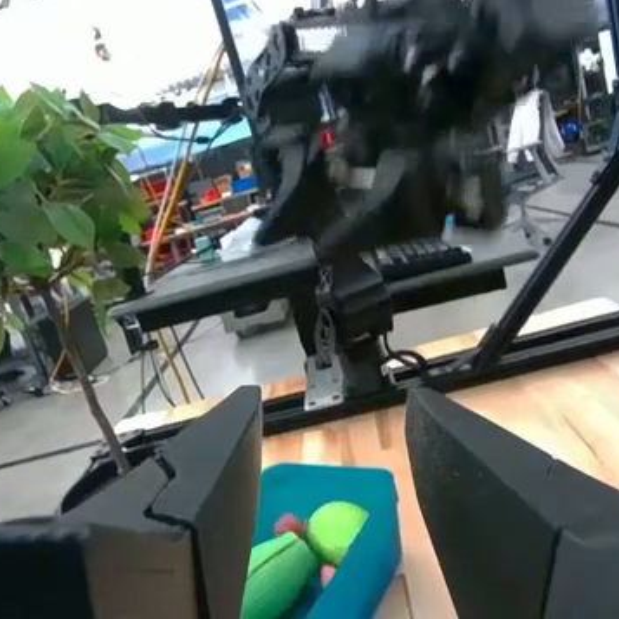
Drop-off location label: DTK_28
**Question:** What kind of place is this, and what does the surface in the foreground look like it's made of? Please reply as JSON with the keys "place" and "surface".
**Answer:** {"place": "workshop or lab", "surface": "light wood"}

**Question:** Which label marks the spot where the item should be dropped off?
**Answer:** The drop-off label is DTK_28.

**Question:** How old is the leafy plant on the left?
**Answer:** I can't tell its age from a photo.

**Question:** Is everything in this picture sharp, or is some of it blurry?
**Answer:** Some of it is blurry, most noticeably the black machinery near the top.

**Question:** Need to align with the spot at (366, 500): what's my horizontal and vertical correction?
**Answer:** Right 6cm / down 25cm.

